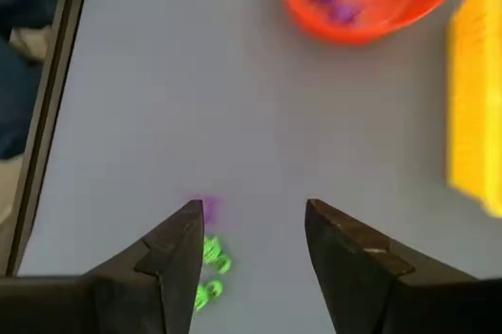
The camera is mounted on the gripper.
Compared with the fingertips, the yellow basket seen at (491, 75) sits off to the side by 0.136 m right.
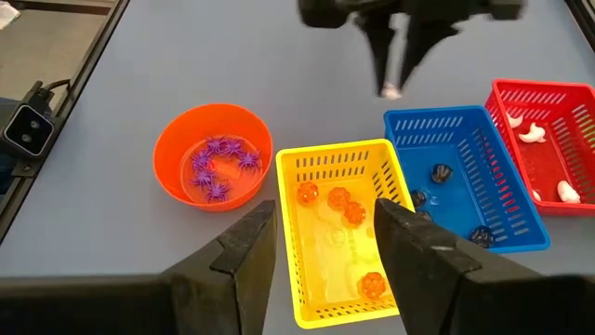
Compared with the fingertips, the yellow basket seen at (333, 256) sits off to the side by 0.026 m right.
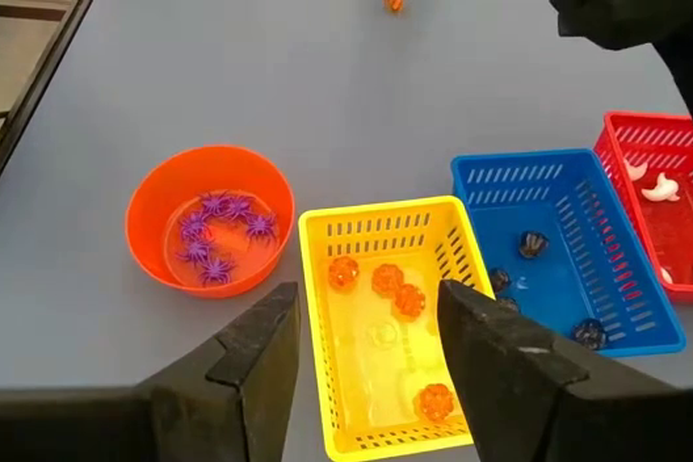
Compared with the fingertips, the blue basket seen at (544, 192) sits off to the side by 0.167 m right.
